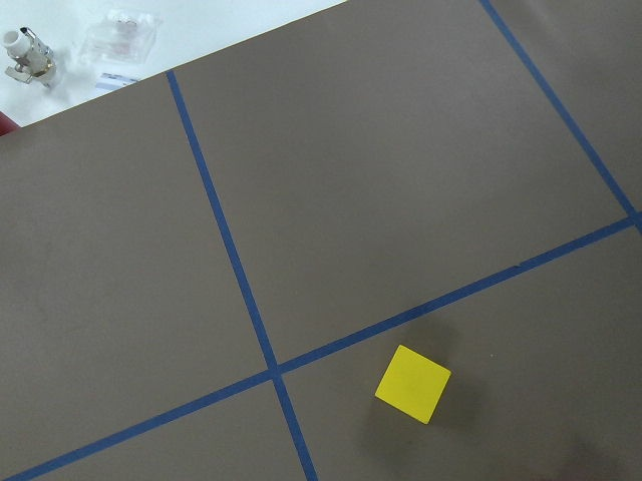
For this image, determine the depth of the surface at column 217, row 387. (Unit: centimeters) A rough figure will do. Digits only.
46
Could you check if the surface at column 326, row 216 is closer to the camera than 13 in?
No.
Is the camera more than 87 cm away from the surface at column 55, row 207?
No.
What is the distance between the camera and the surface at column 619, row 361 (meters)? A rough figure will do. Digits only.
0.43
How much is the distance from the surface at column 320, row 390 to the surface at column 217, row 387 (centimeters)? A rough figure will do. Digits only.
10
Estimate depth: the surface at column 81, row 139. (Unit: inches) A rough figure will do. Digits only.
22
